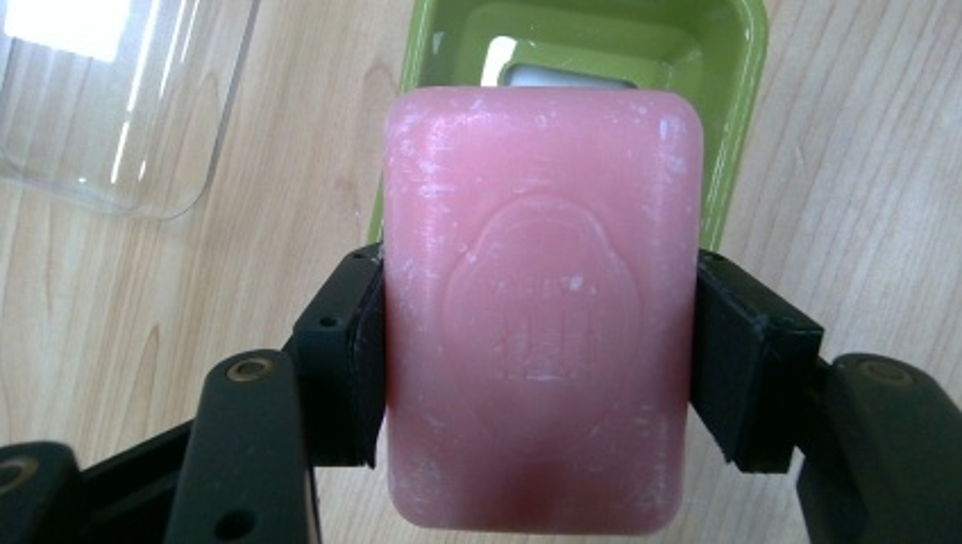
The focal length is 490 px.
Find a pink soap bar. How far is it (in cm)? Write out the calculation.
Location: (543, 177)
Endpoints: (389, 311), (693, 311)
Apparent size = 693 - 389 = 304 px
Physical size ≈ 4.5 cm
Distance = focal length · physical size / apparent size = 490 · 4.5 / 304 = 7.3 cm
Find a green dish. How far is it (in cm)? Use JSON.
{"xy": [679, 46], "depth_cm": 13.7}
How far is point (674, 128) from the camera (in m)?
0.070
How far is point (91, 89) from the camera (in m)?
0.181
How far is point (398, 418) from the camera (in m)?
0.076
